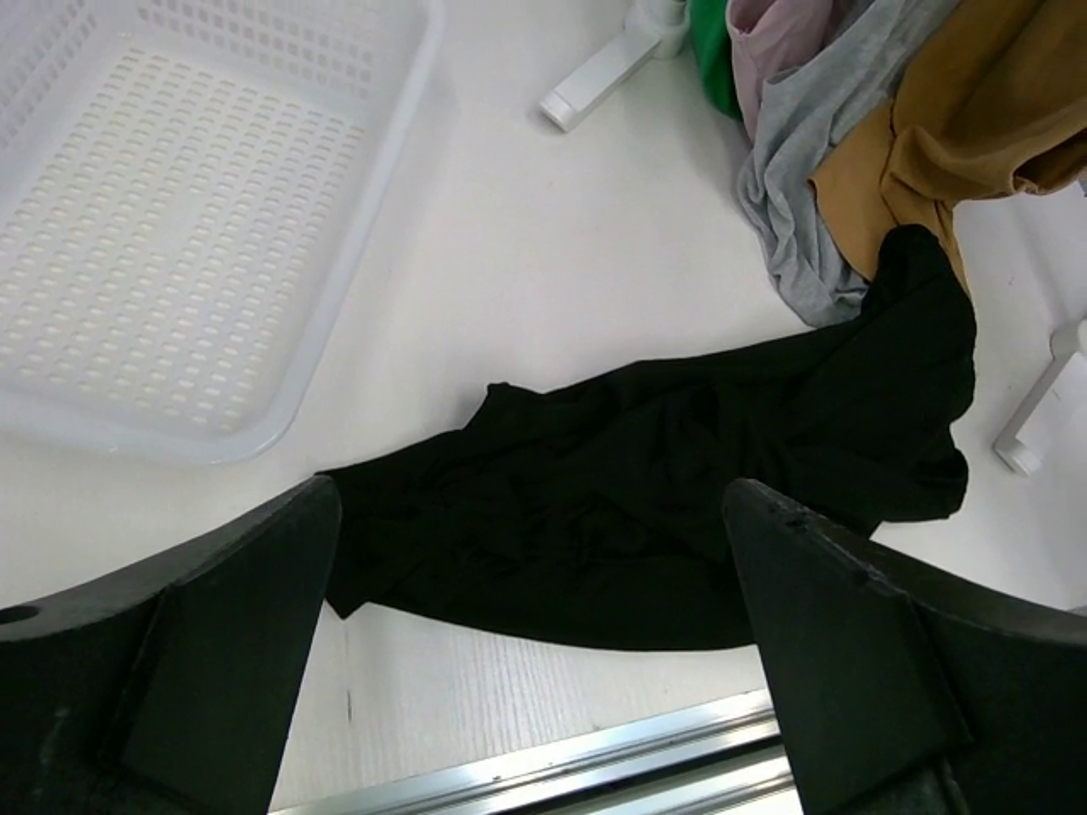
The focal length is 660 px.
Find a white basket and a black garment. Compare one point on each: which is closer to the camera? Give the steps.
White basket: pixel (197, 148), depth ≈ 45.2 cm
Black garment: pixel (561, 518), depth ≈ 40.8 cm
Depths: 40.8 < 45.2
Answer: black garment
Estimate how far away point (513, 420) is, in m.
0.409
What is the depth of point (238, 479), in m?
0.385
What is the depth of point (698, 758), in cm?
40.0
